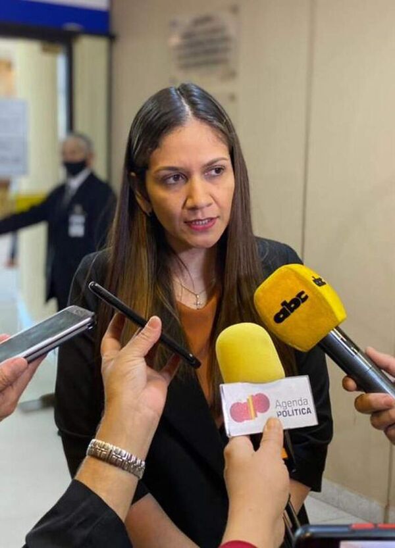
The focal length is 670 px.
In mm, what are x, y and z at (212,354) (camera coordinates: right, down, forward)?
(28, 149, 1234)

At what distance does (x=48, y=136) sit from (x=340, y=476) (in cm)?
305

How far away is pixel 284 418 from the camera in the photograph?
85 cm

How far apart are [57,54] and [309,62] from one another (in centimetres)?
224

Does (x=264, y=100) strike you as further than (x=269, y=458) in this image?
Yes

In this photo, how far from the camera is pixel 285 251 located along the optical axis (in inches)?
54.9

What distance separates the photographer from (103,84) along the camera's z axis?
421 centimetres

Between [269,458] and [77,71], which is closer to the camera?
[269,458]

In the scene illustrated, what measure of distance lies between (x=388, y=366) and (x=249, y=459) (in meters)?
0.38

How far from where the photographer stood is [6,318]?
371 cm

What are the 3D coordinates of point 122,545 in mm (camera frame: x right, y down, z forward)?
(-93, 339, 834)

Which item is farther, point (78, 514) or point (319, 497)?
point (319, 497)

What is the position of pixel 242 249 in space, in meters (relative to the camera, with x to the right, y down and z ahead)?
(0.09, -0.05, 1.30)

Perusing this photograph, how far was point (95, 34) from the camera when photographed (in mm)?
4145

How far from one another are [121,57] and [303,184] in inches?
76.9

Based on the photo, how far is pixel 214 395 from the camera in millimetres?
1204

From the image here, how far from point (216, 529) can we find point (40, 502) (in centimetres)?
162

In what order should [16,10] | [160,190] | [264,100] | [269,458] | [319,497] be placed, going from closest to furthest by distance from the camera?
[269,458]
[160,190]
[319,497]
[264,100]
[16,10]

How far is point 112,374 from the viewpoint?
83 cm

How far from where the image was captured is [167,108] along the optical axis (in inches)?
46.5

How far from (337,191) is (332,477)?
3.67 ft

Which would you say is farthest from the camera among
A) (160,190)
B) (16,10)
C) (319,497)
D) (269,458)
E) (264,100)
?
(16,10)

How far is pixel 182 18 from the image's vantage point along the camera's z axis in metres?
3.53
